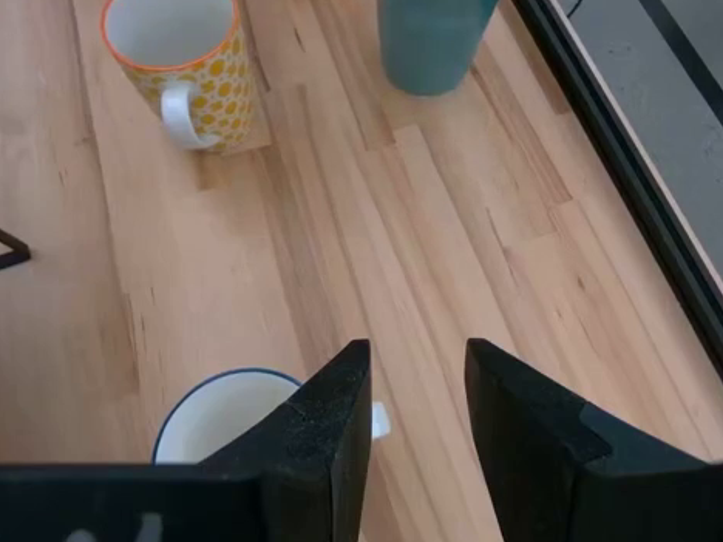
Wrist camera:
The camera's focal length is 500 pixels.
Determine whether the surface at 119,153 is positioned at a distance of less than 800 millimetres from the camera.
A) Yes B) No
A) Yes
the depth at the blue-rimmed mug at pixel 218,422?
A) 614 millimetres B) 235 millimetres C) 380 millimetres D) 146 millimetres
B) 235 millimetres
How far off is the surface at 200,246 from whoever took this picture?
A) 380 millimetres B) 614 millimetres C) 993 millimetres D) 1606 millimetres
A) 380 millimetres
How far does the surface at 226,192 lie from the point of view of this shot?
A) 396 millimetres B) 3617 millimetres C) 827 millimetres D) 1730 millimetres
A) 396 millimetres
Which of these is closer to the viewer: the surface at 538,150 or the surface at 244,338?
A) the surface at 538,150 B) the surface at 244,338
B) the surface at 244,338
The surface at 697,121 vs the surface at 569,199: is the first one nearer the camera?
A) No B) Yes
A) No
